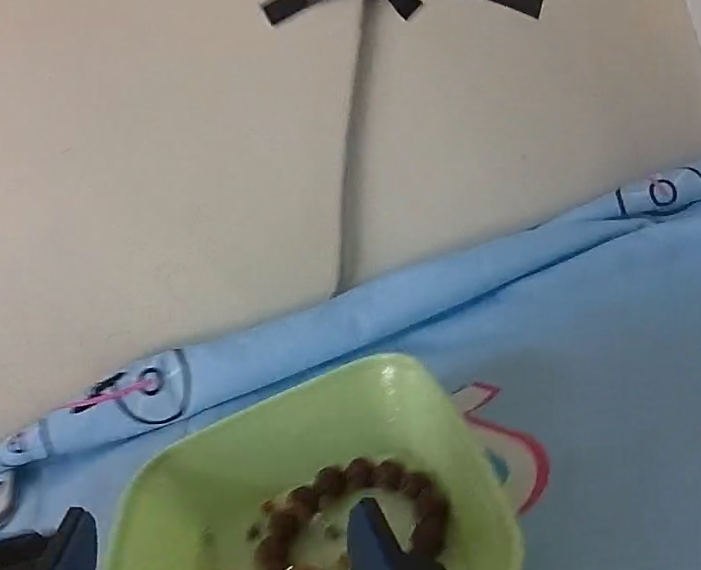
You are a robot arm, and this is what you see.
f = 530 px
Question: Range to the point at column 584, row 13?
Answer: 33.9 cm.

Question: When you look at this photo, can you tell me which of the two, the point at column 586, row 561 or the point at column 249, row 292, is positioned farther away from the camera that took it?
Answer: The point at column 249, row 292.

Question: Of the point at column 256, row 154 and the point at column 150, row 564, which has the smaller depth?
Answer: The point at column 150, row 564.

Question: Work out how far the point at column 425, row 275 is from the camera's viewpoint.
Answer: 37.2 cm.

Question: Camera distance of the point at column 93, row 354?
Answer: 41.0 cm.

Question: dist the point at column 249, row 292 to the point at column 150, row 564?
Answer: 22.5 cm.

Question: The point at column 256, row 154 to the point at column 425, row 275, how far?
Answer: 14.3 cm.

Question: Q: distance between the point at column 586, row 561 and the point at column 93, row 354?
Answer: 39.8 cm.

